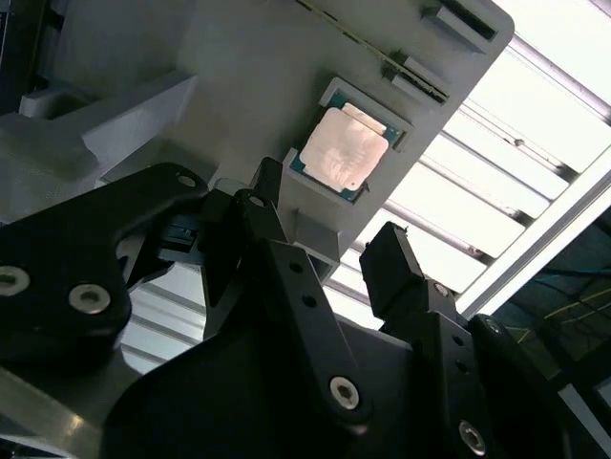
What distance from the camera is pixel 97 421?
0.177 ft

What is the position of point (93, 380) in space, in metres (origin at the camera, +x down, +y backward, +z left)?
(0.024, -0.058, 0.033)

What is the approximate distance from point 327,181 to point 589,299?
147.7 centimetres

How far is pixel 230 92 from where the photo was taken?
22.4 centimetres

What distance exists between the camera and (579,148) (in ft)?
0.800

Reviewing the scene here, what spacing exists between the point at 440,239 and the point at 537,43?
0.136 metres

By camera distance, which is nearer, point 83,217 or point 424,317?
point 83,217

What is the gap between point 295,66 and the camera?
216mm

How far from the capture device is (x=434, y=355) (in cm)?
8.4

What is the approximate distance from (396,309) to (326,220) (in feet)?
0.472

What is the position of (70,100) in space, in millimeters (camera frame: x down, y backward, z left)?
(-74, -217, 136)

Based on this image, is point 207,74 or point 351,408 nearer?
point 351,408

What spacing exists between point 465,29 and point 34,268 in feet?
0.665

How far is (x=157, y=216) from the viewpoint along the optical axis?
9.1cm

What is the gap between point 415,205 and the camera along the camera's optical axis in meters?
0.265

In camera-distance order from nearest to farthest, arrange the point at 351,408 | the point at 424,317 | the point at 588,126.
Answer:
the point at 351,408
the point at 424,317
the point at 588,126

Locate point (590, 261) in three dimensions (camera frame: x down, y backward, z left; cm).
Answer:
(11.0, -121.7, -93.3)

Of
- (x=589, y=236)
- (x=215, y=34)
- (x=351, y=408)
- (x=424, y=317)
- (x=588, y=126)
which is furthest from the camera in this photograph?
(x=589, y=236)

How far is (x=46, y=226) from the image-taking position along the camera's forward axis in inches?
2.78

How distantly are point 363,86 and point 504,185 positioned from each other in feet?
0.401

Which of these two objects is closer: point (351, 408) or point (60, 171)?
point (351, 408)

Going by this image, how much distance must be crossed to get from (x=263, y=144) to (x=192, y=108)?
0.048 meters

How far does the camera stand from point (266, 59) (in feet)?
0.705
